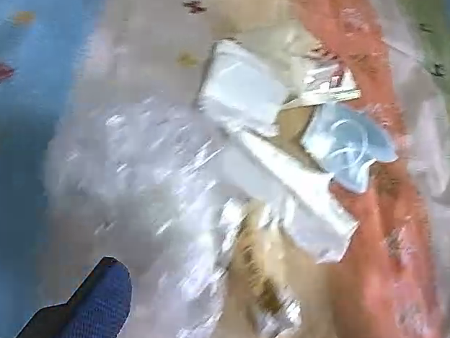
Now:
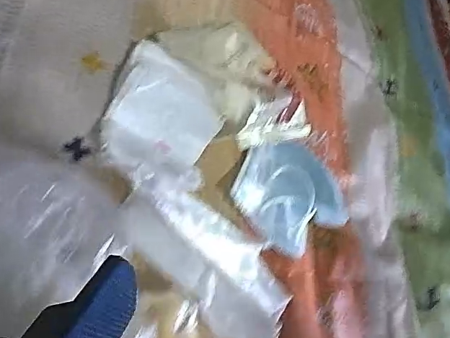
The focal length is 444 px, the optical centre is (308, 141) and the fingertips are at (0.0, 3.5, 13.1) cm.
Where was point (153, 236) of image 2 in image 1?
[241, 170]
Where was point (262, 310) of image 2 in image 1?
[334, 231]
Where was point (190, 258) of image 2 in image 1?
[271, 187]
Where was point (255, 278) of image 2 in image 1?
[327, 206]
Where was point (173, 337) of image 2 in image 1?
[259, 231]
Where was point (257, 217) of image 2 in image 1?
[325, 162]
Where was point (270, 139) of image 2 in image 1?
[328, 99]
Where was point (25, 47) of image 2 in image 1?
[135, 52]
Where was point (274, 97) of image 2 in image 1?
[324, 64]
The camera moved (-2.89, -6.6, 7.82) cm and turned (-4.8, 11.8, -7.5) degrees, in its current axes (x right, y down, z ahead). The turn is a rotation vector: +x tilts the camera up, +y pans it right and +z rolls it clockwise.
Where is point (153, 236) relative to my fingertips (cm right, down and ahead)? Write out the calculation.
In image 1: (241, 170)
Lens distortion: significant, but it mostly cancels in the depth
With the camera's turn undone = (241, 170) rotated by (4.8, -11.8, 7.5) degrees = (142, 118)
Shift in y = 118 - 236 = -118 px
Pixels from centre = 118 - 141 = -23 px
Depth = (focal length * move down - pixels from centre * move ahead) / shift = (444 * (-6.6) - (-23) * 7.82) / (-118) = (-2930.4 - (-179.86)) / (-118) = -2750.54 / (-118) = 23.3 cm
Right of the camera ~ -8.7 cm
Down from the camera ~ 5.3 cm
From the fingertips = (right, down, depth) - fingertips = (-8.7, 5.3, 23.3) - (0.0, 3.5, 13.1) = (-8.7, 1.8, 10.2) cm
Would closing now pinch that exact spot? no
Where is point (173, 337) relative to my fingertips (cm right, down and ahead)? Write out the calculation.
In image 1: (259, 231)
Lens distortion: too large to triangulate
Depth ~ 18.4 cm
Right of the camera ~ -6.2 cm
Down from the camera ~ 9.0 cm
From the fingertips = (right, down, depth) - fingertips = (-6.2, 9.0, 18.4) - (0.0, 3.5, 13.1) = (-6.2, 5.5, 5.3) cm
Would closing now pinch that exact spot? no
